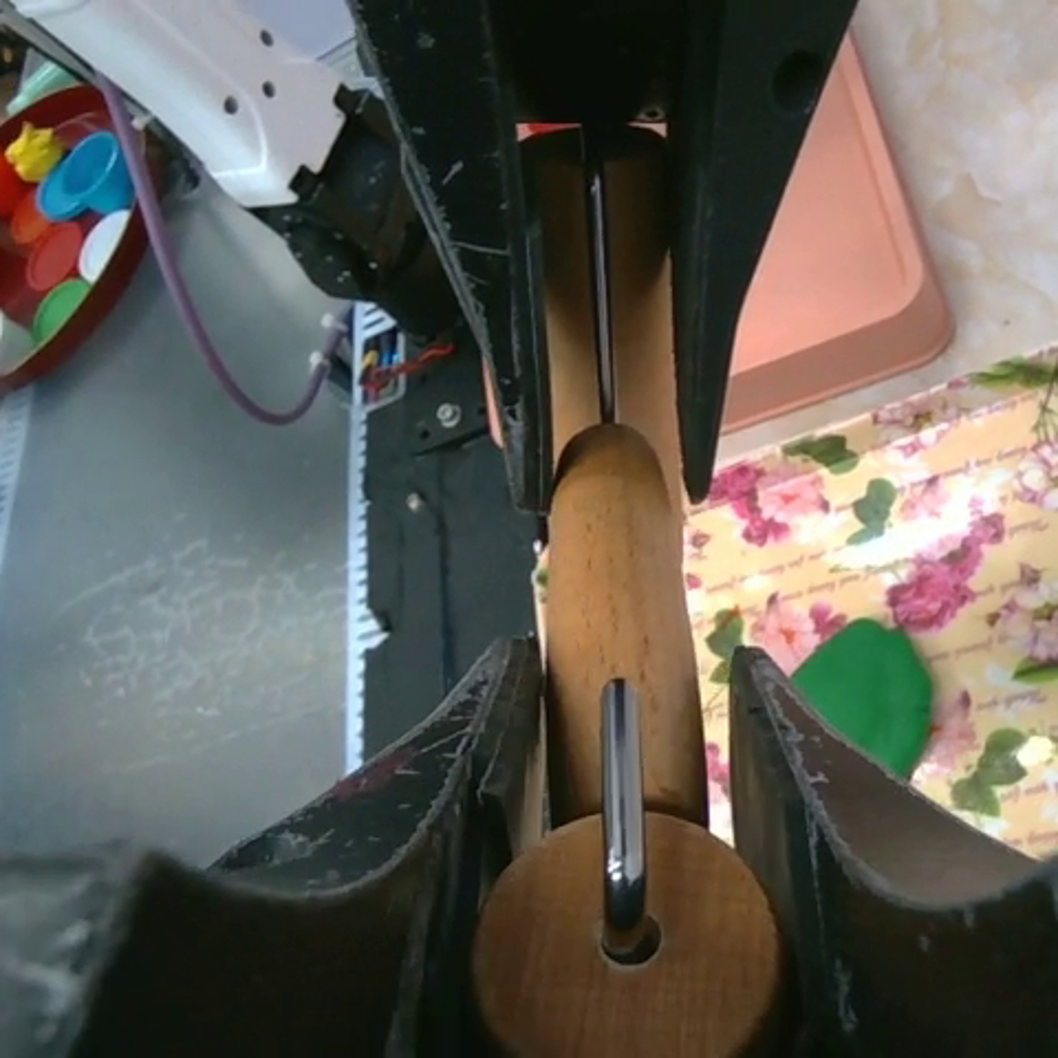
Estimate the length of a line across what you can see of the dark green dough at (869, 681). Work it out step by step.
True span ~ 5.5 cm
Endpoints: (828, 640), (926, 738)
Apparent span = sqrt((926 - 828)**2 + (738 - 640)**2) = 139 px
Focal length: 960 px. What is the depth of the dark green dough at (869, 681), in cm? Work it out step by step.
Distance = focal length * true span / apparent span = 960 * 5.5 / 139 = 38.0 cm
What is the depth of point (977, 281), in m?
0.441
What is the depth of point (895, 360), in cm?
43.6
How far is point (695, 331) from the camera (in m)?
0.162
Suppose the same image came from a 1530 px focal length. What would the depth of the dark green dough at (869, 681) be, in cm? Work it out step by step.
Distance = focal length * true span / apparent span = 1530 * 5.5 / 139 = 60.5 cm
